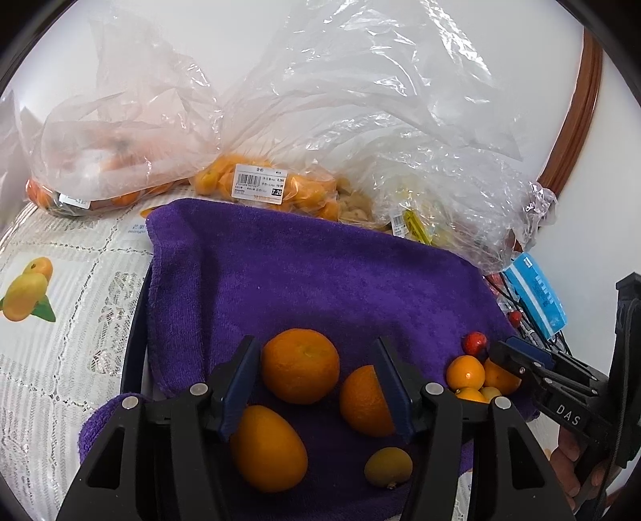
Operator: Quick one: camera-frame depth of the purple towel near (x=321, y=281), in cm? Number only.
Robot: 20.2
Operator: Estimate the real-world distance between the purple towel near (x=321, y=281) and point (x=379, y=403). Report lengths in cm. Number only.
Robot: 11.5
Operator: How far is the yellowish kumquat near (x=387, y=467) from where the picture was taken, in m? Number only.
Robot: 0.093
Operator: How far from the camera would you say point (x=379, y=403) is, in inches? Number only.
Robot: 4.2
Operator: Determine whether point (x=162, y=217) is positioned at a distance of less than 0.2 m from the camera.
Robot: yes
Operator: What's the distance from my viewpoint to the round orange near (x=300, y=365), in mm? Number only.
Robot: 112
